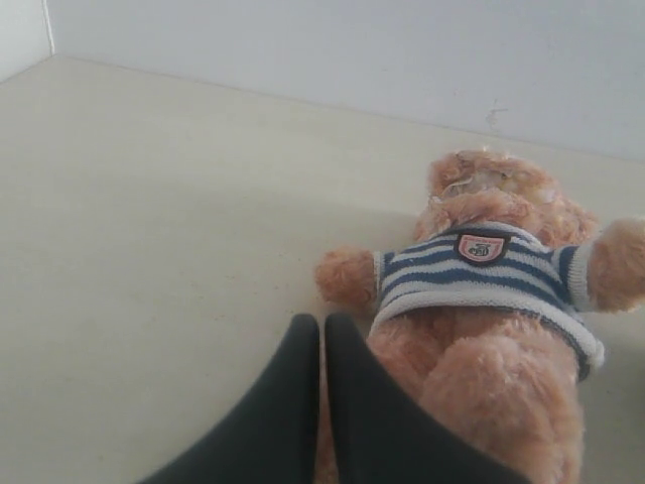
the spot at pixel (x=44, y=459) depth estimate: 21.3 cm
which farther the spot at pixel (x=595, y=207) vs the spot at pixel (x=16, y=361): the spot at pixel (x=595, y=207)
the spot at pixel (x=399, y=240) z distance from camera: 37.5 cm
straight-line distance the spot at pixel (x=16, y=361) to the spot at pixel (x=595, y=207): 46.7 cm
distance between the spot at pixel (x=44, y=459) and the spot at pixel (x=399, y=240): 25.5 cm
